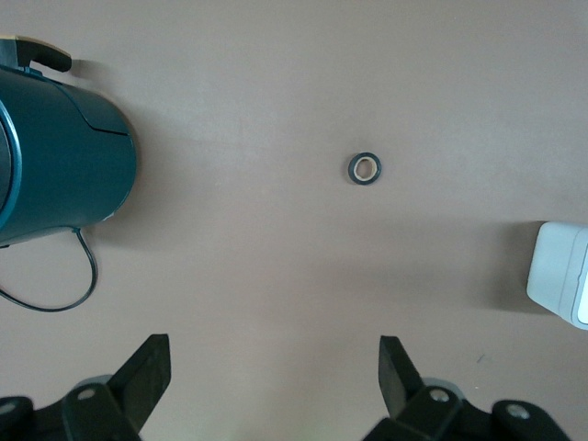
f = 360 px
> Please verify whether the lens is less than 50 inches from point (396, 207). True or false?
True.
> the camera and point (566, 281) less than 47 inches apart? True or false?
True.
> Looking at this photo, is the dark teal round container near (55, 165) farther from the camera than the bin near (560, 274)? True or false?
False.
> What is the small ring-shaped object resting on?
The small ring is resting on the plain, pale greyish surface.
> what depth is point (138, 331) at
25.5 inches.
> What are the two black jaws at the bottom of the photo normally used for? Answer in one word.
Gripping
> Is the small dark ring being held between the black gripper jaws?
No, the ring is lying on the pale surface away from the jaws.
